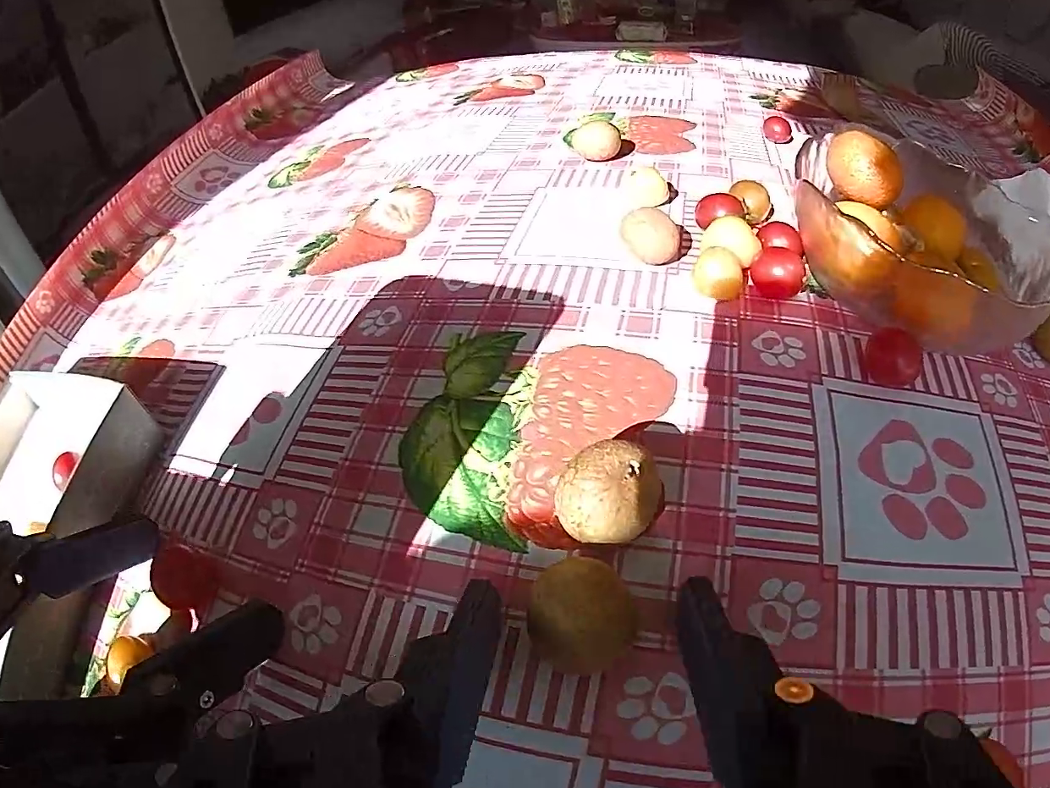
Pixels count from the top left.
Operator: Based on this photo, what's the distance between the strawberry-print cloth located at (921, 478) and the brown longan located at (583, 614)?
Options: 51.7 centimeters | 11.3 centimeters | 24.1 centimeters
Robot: 11.3 centimeters
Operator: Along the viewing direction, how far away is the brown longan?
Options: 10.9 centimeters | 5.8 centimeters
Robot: 10.9 centimeters
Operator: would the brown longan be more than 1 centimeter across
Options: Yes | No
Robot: Yes
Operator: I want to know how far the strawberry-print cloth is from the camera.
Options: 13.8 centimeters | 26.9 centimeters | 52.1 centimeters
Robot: 13.8 centimeters
